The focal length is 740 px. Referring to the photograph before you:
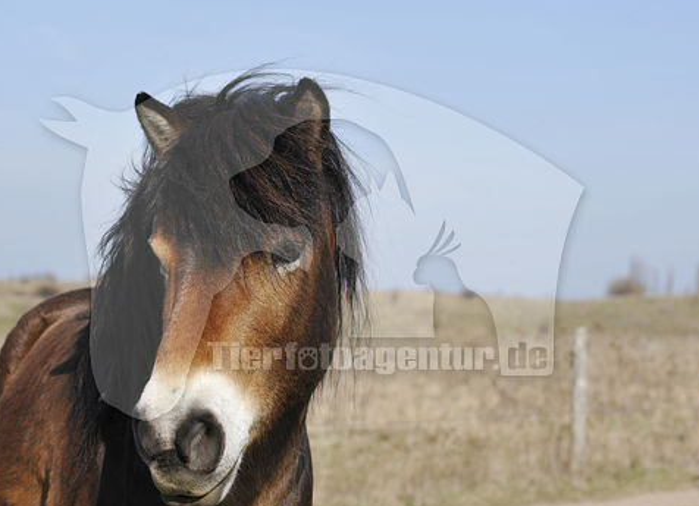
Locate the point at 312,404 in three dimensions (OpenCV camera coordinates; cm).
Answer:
(-16, 66, 319)

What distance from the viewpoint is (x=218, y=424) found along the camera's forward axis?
208cm

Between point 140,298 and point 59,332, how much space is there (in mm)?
1798

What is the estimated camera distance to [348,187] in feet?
9.48

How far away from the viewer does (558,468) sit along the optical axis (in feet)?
31.8

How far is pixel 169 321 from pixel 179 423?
1.04ft

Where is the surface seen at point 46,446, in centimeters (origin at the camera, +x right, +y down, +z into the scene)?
(-126, 81, 299)

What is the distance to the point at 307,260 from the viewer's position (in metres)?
2.52

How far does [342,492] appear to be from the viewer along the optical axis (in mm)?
8310

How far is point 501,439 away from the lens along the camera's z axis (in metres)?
10.2

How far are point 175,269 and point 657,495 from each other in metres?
8.16

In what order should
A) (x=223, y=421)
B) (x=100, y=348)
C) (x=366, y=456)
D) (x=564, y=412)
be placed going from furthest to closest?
1. (x=564, y=412)
2. (x=366, y=456)
3. (x=100, y=348)
4. (x=223, y=421)

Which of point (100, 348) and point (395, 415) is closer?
point (100, 348)

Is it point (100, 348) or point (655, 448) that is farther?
point (655, 448)

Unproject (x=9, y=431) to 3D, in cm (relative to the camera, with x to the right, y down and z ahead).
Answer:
(-163, 86, 344)

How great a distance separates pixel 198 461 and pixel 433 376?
12.9m

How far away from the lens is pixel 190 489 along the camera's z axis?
2104mm

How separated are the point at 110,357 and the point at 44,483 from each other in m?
0.73

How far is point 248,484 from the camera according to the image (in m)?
2.59

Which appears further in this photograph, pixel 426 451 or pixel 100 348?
pixel 426 451

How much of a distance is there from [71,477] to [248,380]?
971mm

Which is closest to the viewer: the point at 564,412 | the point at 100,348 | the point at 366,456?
the point at 100,348

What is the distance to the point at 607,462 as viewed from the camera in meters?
9.93
